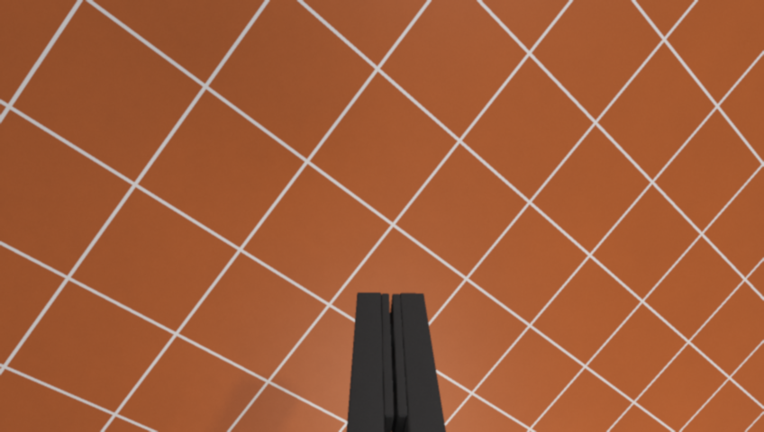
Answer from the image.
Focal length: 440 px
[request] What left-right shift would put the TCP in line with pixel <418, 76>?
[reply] 16 millimetres to the right
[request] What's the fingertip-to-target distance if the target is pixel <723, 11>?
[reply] 221 millimetres
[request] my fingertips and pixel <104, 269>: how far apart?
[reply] 128 millimetres
